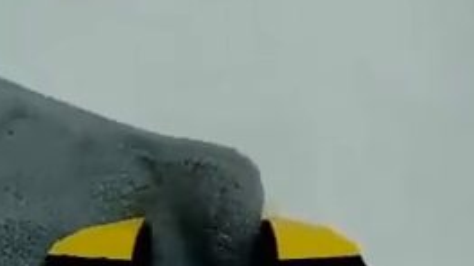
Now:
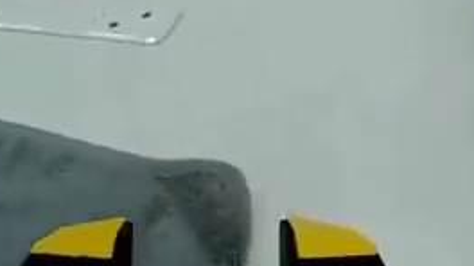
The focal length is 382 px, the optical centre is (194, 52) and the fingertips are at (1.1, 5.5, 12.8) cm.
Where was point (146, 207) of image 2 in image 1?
[122, 188]
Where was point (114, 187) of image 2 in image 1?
[81, 160]
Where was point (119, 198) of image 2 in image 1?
[87, 174]
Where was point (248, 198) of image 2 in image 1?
[261, 196]
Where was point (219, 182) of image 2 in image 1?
[227, 171]
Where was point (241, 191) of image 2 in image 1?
[255, 189]
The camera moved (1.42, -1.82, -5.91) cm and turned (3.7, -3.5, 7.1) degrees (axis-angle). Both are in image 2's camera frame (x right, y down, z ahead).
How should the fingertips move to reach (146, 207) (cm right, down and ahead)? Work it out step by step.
In image 1: (122, 188)
Lens distortion: too large to triangulate
Depth by eye ~ 20.1 cm
Right of the camera ~ -2.7 cm
Down from the camera ~ 8.8 cm
From the fingertips = (right, down, depth) - fingertips = (-2.7, 8.8, 20.1) - (1.1, 5.5, 12.8) = (-3.8, 3.3, 7.3) cm
Between the fingers? no
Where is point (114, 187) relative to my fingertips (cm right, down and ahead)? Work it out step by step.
In image 1: (81, 160)
Lens distortion: too large to triangulate
Depth by eye ~ 21.5 cm
Right of the camera ~ -4.8 cm
Down from the camera ~ 8.1 cm
From the fingertips = (right, down, depth) - fingertips = (-4.8, 8.1, 21.5) - (1.1, 5.5, 12.8) = (-5.9, 2.6, 8.7) cm
Between the fingers? no
